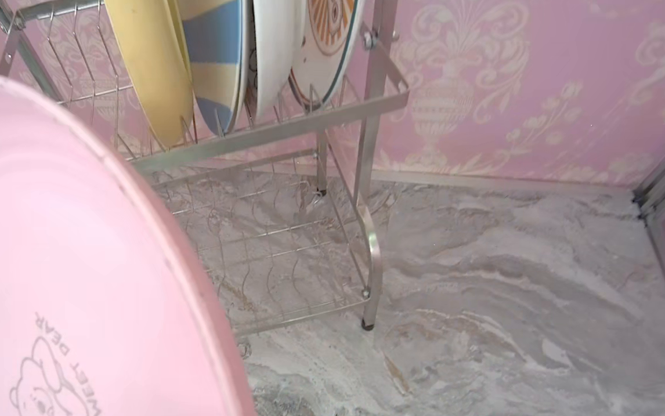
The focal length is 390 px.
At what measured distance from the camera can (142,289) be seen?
97 millimetres

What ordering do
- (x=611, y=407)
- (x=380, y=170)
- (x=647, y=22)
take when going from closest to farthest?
(x=611, y=407), (x=647, y=22), (x=380, y=170)

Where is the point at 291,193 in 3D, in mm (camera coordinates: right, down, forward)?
(-74, -21, 664)

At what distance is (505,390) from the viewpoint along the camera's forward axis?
48.2cm

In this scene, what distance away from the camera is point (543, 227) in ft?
2.08

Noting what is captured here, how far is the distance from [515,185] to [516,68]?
17.8cm

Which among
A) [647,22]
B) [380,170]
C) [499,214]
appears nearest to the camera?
[647,22]

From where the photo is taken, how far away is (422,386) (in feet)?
1.57

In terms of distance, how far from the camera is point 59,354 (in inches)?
4.40

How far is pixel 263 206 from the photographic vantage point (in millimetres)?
643

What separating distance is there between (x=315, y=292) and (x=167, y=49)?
38.4cm

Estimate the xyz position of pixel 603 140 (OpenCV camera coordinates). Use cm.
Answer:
(36.9, -8.3, 64.7)

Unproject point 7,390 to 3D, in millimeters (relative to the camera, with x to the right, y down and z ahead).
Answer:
(-121, 64, 120)

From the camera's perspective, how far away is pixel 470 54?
56.7 cm

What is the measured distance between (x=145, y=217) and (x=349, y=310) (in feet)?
1.59

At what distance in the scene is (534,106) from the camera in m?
0.61

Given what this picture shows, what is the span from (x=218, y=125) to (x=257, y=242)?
332 millimetres

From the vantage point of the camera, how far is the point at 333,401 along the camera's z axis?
0.46 meters

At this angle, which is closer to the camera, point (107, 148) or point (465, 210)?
point (107, 148)

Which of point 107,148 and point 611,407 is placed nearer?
point 107,148

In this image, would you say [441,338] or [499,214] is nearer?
[441,338]

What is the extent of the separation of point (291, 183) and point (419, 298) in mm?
273

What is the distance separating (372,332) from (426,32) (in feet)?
1.19
